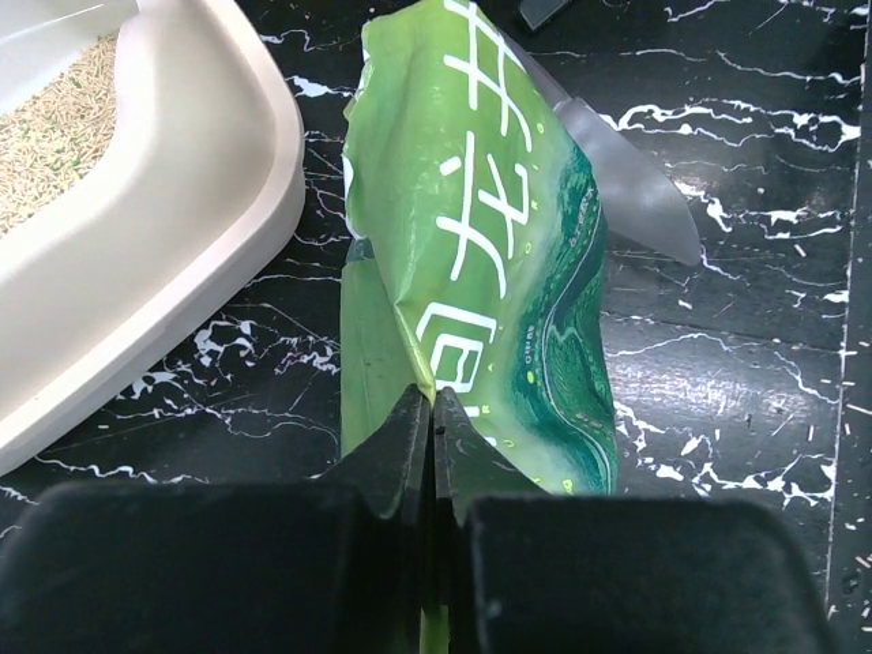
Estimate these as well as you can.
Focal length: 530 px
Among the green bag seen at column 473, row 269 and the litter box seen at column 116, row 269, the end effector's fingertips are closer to the green bag.
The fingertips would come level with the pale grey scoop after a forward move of 0.19m.
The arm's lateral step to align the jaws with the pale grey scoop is 0.13m right.
